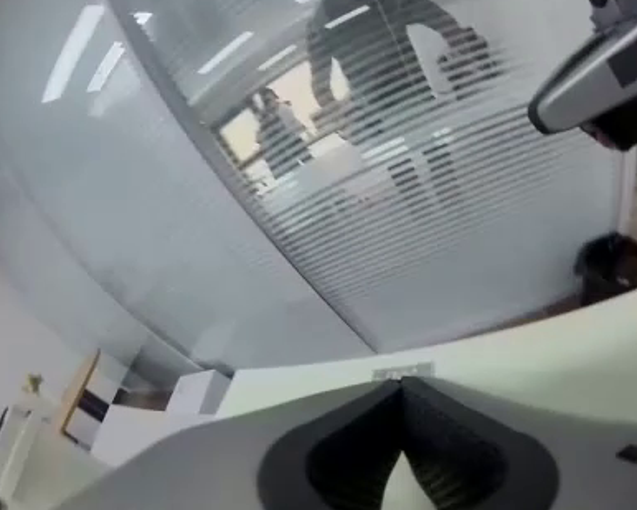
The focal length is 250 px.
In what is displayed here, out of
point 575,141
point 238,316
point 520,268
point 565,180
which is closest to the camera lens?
point 575,141

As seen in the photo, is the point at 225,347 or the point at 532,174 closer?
the point at 532,174

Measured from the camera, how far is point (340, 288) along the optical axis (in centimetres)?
83.9

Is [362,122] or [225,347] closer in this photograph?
[362,122]

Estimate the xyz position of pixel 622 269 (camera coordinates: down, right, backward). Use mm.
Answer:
(45, 923, -404)

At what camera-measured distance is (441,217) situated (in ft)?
2.003

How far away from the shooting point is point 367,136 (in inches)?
21.73

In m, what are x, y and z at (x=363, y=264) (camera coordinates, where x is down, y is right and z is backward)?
(0.031, 0.139, -0.764)

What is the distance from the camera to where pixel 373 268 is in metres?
0.762

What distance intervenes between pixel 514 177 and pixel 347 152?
43.5 centimetres

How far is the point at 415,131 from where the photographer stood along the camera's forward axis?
0.514 meters

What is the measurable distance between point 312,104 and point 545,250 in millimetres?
793

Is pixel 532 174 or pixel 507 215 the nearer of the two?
pixel 532 174

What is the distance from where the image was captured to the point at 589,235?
48.7cm

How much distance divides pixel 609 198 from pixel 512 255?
373mm

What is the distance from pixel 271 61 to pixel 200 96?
0.670 ft

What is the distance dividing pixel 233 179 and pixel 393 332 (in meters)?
0.772

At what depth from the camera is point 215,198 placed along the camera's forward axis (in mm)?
708

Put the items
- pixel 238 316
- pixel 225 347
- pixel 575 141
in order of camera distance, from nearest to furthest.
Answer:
pixel 575 141, pixel 238 316, pixel 225 347

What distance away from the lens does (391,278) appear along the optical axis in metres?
0.768

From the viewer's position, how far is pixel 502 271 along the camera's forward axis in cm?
65.2

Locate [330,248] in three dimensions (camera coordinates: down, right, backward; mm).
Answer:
(-20, 36, -754)

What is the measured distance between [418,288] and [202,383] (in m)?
1.294
